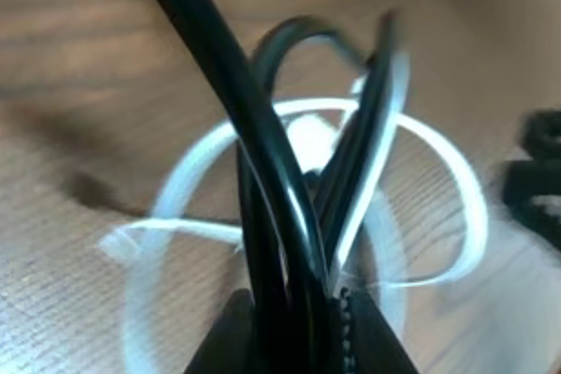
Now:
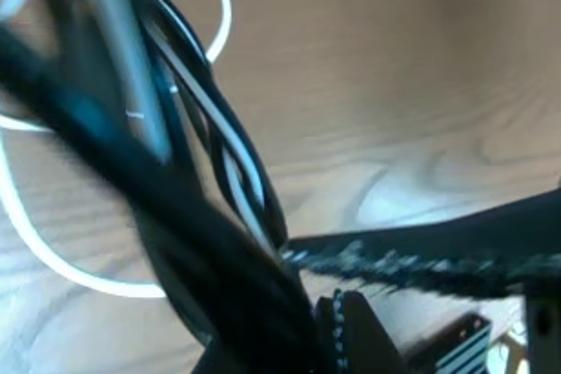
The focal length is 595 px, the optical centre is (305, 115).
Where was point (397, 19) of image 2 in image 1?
[434, 83]
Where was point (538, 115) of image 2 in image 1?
out of view
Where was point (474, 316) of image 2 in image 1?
out of view
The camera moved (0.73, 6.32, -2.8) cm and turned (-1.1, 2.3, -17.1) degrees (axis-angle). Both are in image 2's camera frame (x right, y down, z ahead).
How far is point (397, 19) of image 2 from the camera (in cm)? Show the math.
Same point in image 1: (434, 83)
Lens distortion: small
Without the rotation = (434, 83) rotated by (1.1, -2.3, 17.1) degrees = (415, 108)
Parallax in y = 108 - 19 = 89 px
Pixels from centre = 108 - 115 = -7 px
Depth = (focal length · move down - pixels from centre · move ahead) / parallax = (595 · 6.32 - (-7) · (-2.8)) / 89 = (3760.4 - 19.6) / 89 = 3740.8 / 89 = 42.0 cm
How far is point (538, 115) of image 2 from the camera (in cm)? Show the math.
Same point in image 1: out of view, so can't triangulate
Estimated depth ≈ 61.9 cm
